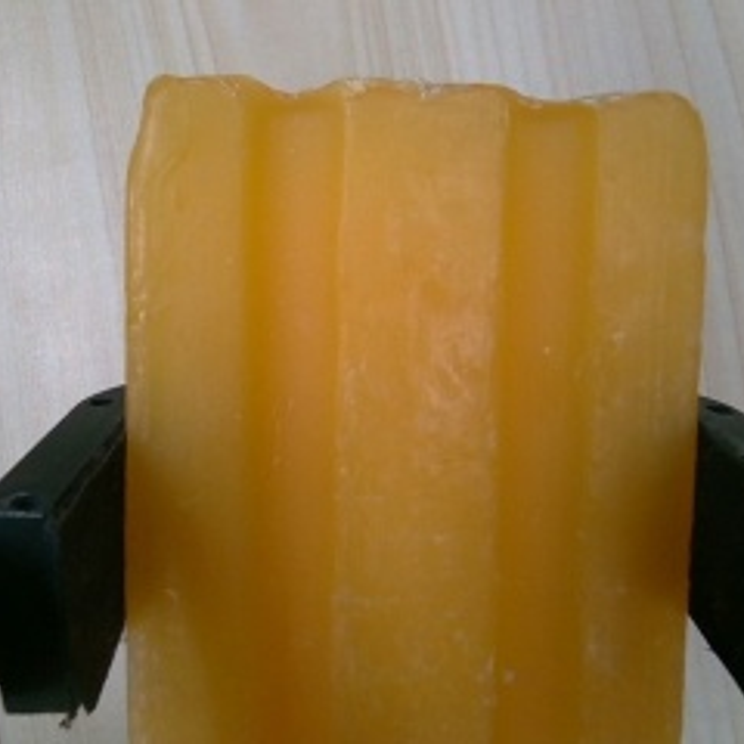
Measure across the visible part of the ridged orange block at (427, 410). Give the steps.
True size ~ 6.6 cm
Edge pixels: (128, 410), (695, 410)
Size in pixels = 695 - 128 = 567 px
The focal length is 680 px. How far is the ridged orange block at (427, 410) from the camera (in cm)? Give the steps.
Distance = focal length * true size / size in pixels = 680 * 6.6 / 567 = 7.9 cm
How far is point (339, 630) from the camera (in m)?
0.078
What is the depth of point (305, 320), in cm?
7.8
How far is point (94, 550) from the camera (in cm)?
7.3
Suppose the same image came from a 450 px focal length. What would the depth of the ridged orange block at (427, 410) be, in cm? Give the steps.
Distance = focal length * true size / size in pixels = 450 * 6.6 / 567 = 5.2 cm
